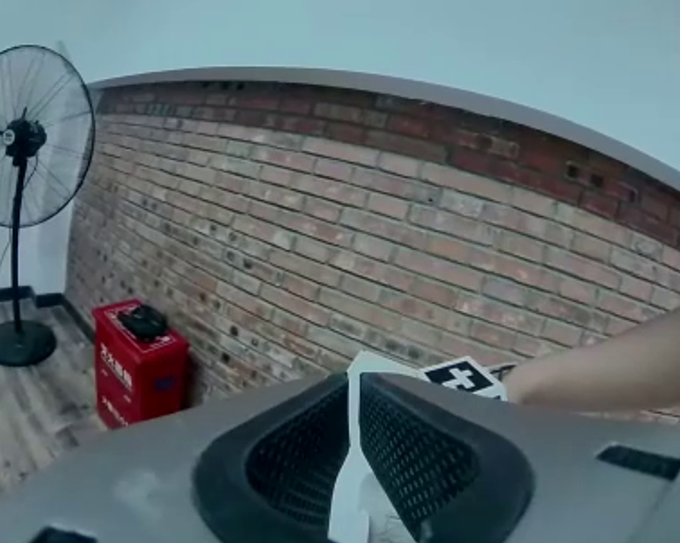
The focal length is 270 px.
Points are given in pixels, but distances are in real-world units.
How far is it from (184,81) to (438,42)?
1011 mm

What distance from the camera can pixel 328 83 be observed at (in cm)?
64.0

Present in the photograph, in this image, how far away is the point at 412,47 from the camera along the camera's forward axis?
1.616 feet

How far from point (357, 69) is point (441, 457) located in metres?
0.711

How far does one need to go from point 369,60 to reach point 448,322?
68.1cm

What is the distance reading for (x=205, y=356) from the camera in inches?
36.83

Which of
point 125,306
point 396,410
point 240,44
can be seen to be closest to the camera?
point 396,410

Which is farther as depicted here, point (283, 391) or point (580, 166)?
point (580, 166)

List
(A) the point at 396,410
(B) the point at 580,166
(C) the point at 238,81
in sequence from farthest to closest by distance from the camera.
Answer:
(C) the point at 238,81, (B) the point at 580,166, (A) the point at 396,410

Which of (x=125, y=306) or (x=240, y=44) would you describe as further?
(x=125, y=306)

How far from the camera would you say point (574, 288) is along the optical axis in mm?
560

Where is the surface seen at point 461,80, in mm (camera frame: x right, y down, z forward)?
(265, -412, 472)

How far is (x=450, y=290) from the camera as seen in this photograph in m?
0.661

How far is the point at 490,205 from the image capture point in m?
0.610

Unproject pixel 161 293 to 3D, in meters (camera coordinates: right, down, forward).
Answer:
(-0.717, 0.103, 0.987)

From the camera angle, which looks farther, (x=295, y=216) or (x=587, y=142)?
(x=295, y=216)

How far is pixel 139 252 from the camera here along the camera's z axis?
101.7cm

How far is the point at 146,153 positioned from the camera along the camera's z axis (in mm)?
975

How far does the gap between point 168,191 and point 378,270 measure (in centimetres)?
86.5

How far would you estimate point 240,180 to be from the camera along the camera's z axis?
825 millimetres

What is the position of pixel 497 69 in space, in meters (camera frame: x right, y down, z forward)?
(0.345, -0.435, 0.444)

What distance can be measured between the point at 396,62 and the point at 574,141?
1.548 feet

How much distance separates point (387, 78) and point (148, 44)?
3.550 feet
